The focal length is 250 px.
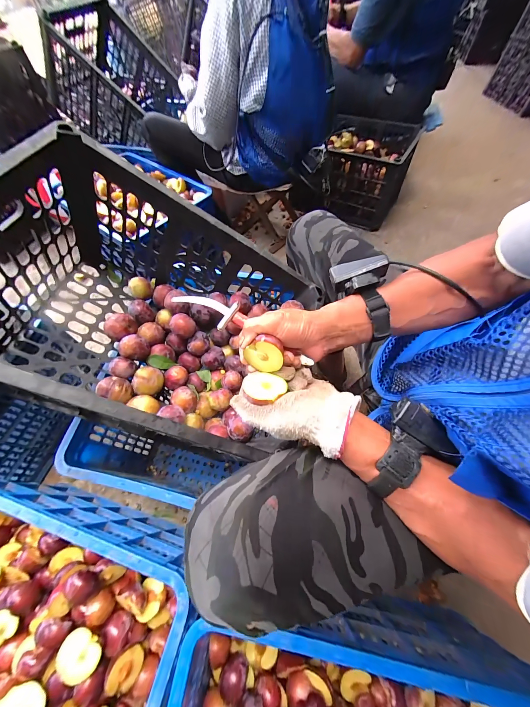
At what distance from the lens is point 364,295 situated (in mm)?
306

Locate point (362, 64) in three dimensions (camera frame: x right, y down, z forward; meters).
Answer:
(0.429, -1.277, 1.092)

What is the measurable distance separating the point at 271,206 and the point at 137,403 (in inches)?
48.27

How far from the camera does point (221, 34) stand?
611 mm

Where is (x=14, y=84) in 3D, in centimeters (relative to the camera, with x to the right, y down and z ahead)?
(-101.4, -108.8, 100.1)

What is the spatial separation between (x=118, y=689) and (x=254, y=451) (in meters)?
0.433

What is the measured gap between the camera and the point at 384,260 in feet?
1.015

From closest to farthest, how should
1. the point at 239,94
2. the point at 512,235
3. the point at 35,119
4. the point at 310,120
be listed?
the point at 512,235
the point at 239,94
the point at 310,120
the point at 35,119

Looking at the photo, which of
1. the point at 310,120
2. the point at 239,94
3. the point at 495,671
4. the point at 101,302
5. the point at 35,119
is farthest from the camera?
the point at 35,119

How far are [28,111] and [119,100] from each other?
1.545ft

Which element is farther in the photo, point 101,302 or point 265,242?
point 265,242

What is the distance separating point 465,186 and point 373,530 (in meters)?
1.864

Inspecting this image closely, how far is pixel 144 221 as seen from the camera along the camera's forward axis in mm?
456

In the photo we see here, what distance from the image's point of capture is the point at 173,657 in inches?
12.02

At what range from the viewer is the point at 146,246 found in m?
0.505

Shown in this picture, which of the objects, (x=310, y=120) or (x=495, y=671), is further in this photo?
(x=310, y=120)

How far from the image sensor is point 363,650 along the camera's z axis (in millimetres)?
311

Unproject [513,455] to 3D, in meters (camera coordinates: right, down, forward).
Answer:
(0.183, 0.075, 0.182)

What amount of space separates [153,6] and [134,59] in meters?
1.176

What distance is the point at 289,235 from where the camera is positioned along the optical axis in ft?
1.660

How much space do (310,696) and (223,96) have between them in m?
1.297

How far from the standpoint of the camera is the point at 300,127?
0.887m
